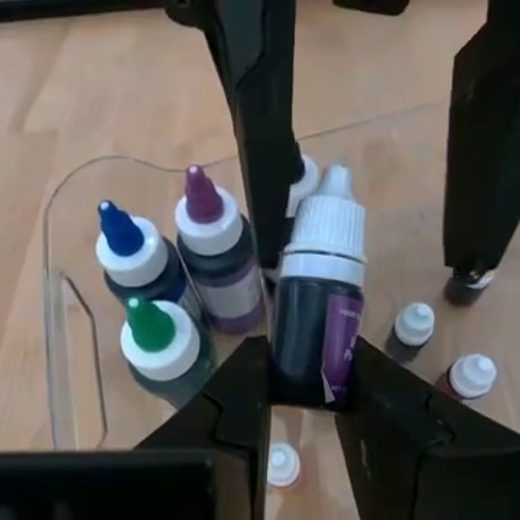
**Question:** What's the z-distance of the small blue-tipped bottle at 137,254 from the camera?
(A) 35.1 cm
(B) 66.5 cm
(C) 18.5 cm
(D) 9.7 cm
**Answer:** (C)

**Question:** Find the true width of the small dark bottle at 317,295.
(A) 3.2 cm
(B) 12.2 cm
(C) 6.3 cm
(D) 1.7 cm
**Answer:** (D)

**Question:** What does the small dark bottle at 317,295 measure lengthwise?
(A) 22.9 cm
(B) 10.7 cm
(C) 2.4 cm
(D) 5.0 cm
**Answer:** (D)

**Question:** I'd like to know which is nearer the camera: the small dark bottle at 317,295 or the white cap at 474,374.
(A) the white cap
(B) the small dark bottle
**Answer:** (B)

